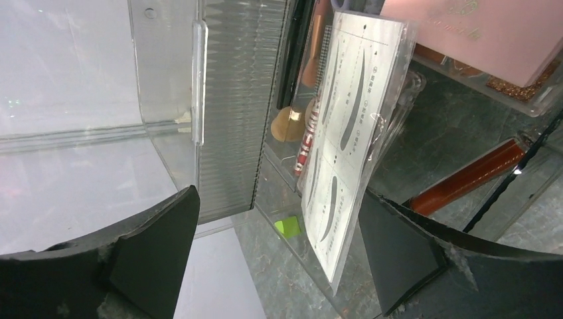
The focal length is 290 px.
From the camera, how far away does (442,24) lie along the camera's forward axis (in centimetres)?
12.2

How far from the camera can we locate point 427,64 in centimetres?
14.2

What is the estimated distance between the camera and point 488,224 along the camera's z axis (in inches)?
7.50

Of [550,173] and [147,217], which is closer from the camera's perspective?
[147,217]

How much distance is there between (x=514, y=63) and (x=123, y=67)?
2.174ft

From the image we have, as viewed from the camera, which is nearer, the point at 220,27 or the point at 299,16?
the point at 220,27

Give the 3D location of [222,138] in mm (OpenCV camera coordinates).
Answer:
(-37, -14, 185)

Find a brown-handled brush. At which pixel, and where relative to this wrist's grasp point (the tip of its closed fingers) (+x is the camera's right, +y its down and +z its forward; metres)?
(464, 179), offset (0.090, -0.007, -0.012)

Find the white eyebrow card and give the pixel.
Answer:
(345, 133)

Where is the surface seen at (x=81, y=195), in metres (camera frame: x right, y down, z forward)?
(-0.448, 0.080, 0.644)

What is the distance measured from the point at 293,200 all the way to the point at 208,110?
260 mm

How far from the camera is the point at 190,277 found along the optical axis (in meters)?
0.635

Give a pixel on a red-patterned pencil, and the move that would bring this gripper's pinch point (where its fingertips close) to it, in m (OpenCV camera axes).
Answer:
(305, 143), offset (0.022, -0.031, 0.083)

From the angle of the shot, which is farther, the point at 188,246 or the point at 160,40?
the point at 160,40

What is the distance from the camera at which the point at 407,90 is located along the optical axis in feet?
0.521

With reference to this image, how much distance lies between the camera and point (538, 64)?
4.04 inches

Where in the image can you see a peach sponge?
(287, 123)

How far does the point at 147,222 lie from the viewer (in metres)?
0.095

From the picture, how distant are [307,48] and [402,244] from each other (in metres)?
0.266

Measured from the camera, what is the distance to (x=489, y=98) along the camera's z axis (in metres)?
0.178

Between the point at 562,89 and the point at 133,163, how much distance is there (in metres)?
0.784

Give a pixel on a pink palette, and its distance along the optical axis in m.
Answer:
[478, 33], 0.113 m
